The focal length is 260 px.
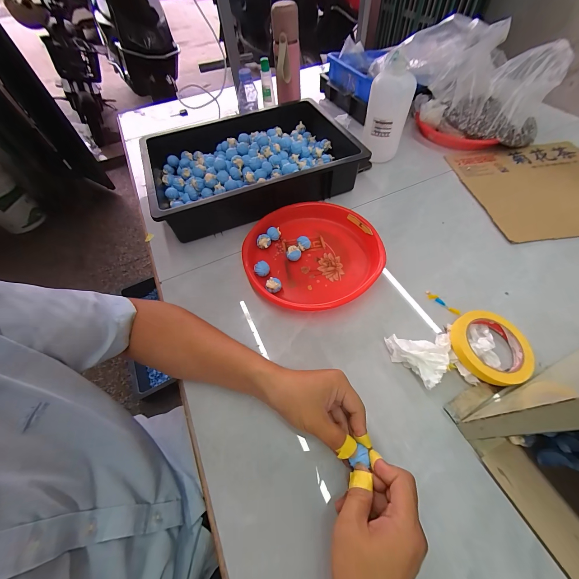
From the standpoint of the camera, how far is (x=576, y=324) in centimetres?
39.6

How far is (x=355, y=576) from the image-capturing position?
0.21 meters

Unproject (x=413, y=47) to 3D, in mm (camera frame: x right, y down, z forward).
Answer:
(354, -694, 733)

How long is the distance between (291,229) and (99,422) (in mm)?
439

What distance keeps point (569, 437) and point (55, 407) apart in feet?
1.80

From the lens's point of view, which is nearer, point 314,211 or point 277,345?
point 277,345

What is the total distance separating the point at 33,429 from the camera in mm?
228

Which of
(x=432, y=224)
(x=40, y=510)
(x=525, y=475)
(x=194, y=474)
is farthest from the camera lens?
(x=432, y=224)

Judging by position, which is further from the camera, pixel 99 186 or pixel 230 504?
pixel 99 186

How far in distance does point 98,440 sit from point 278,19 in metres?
0.86

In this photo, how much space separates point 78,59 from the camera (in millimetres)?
1708

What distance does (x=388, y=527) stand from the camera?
0.23m

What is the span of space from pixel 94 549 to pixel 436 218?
71.3cm

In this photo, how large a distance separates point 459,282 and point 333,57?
0.77 m

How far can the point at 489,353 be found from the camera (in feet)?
1.18

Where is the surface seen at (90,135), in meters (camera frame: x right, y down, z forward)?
(-1.663, -1.286, 2.134)

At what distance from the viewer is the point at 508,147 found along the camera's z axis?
2.059 feet

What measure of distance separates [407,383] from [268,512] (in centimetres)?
23.9

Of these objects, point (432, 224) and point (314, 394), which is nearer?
point (314, 394)

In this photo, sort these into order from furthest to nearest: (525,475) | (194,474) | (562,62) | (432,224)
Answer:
(562,62), (432,224), (194,474), (525,475)

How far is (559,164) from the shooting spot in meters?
0.61

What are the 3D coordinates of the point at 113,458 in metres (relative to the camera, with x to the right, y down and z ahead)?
(-0.209, 0.201, 0.305)

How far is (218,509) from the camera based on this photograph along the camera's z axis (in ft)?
0.99
